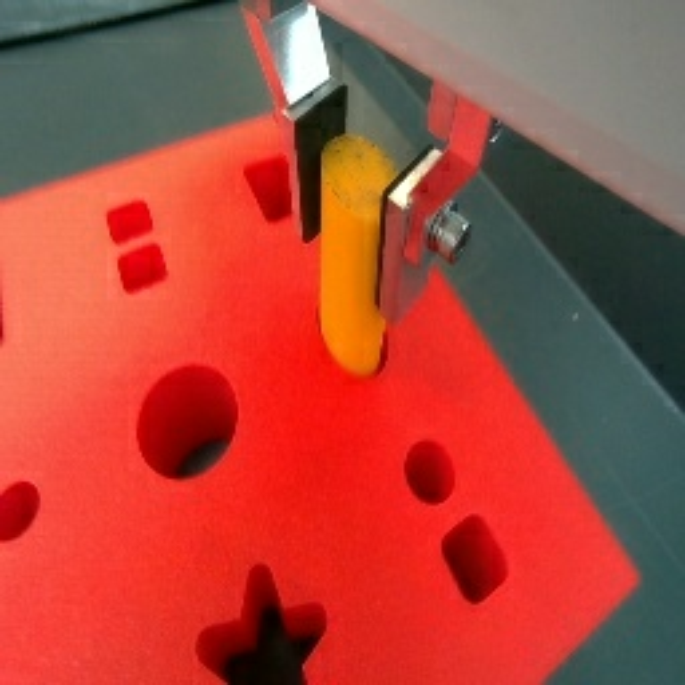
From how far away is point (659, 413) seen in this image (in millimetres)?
222

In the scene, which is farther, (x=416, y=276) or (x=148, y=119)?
(x=148, y=119)

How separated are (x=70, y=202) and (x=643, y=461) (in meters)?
0.297

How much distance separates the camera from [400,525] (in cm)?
13.9

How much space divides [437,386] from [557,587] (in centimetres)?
6.4

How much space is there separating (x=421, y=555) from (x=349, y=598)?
1.01 inches

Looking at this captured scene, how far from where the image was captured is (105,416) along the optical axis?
5.86 inches

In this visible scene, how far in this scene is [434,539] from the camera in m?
0.137

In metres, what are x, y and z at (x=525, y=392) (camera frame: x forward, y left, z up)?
(0.224, -0.103, -0.020)

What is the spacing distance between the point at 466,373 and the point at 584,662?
10.1 cm

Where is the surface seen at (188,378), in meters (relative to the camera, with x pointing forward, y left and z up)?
(0.164, 0.058, -0.011)

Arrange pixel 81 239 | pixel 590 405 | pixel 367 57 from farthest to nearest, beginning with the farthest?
1. pixel 367 57
2. pixel 590 405
3. pixel 81 239

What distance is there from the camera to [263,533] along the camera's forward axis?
135 mm

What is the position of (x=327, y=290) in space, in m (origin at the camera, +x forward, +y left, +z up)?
(0.147, 0.002, 0.014)

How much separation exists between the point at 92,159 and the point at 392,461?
26.7 centimetres

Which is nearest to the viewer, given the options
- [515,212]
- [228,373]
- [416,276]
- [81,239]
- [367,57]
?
[416,276]

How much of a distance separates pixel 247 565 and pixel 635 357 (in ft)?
0.757

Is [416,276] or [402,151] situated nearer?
[416,276]

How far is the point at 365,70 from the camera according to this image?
1.140 feet

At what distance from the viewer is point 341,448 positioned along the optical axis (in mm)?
149

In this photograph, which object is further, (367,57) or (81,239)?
(367,57)

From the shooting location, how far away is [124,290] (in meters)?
0.176

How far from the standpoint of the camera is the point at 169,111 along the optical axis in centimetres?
31.8
